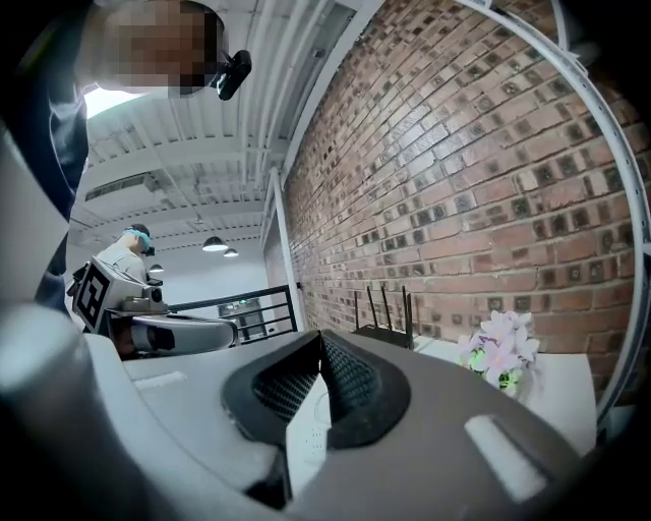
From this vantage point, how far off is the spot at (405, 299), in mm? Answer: 509 mm, roughly.
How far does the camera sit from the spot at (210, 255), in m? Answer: 3.745 m from the camera.
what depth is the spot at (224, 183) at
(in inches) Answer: I'd estimate 83.1 in.
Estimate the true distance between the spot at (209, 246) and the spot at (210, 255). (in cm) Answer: Roughly 173.9 cm in a straight line.
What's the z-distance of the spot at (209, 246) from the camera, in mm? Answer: Around 2426 mm.
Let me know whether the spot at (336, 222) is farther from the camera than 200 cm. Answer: no
